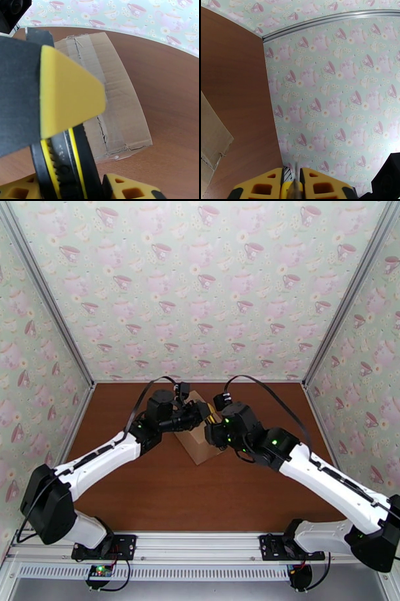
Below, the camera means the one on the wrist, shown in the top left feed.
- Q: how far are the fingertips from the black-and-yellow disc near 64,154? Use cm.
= 3.3
